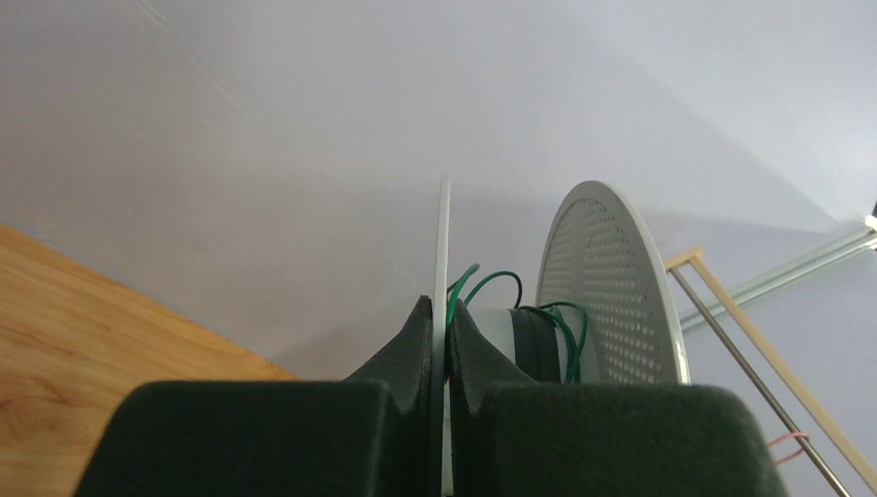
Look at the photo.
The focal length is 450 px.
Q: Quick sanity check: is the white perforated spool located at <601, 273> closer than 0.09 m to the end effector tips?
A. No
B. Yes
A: B. Yes
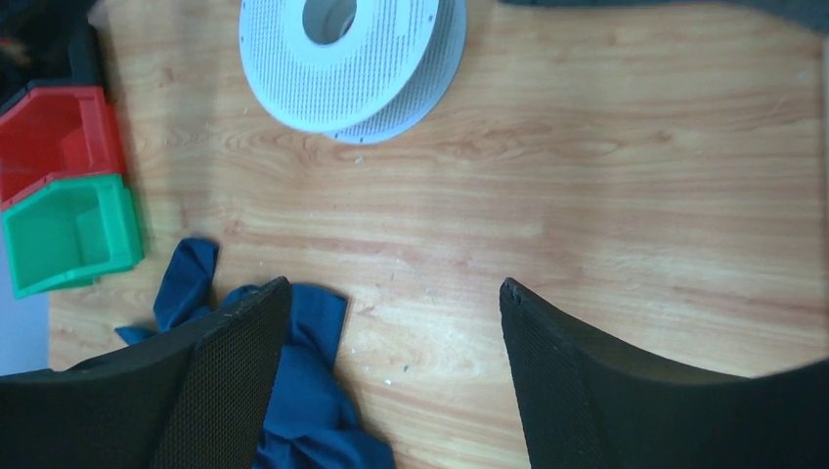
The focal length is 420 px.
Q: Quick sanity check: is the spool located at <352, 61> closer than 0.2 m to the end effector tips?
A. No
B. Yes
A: A. No
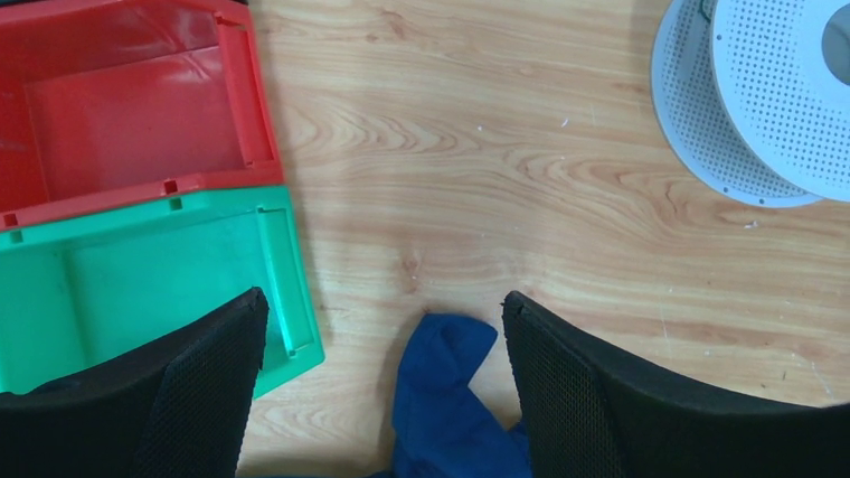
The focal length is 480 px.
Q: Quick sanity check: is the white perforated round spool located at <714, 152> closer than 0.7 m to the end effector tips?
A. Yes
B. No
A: A. Yes
